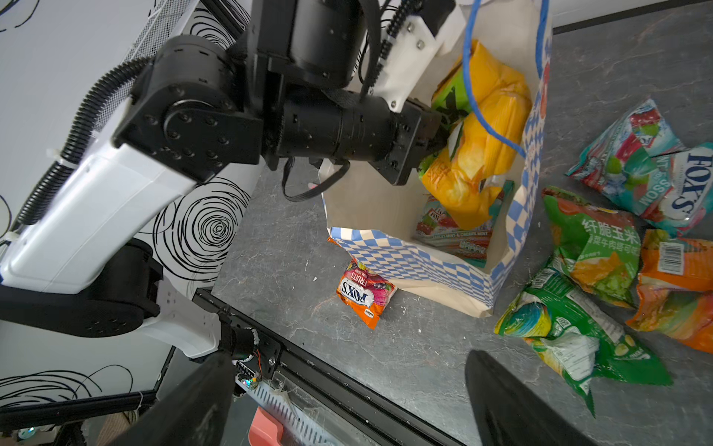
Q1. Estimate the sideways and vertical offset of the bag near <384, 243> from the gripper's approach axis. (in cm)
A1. Right: 3.5 cm, down: 3.1 cm

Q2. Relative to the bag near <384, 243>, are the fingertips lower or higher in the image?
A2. Lower

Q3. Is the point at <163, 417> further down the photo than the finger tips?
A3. Yes

